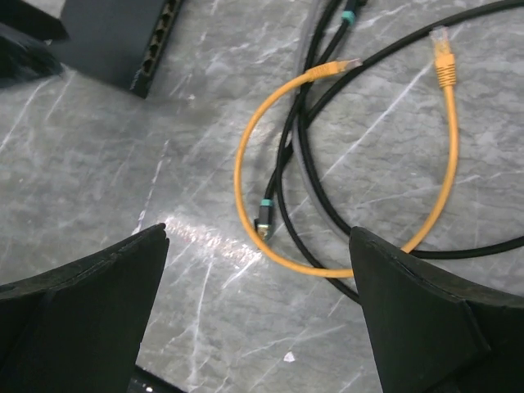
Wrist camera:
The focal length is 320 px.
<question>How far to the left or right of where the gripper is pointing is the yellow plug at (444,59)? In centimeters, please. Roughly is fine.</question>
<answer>14 cm to the right</answer>
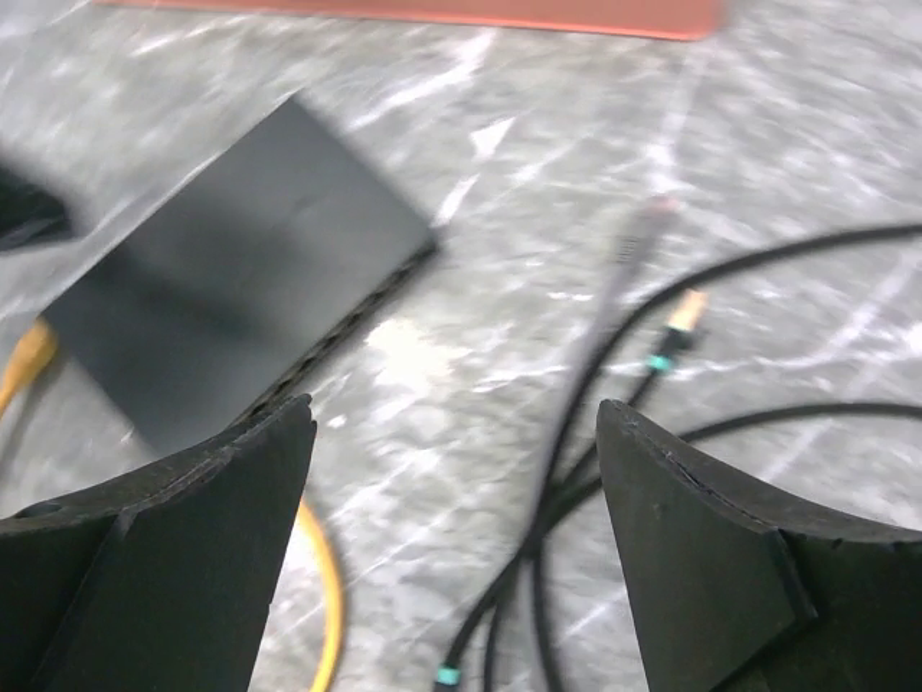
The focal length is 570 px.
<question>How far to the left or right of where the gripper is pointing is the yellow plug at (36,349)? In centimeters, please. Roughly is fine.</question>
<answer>20 cm to the left</answer>
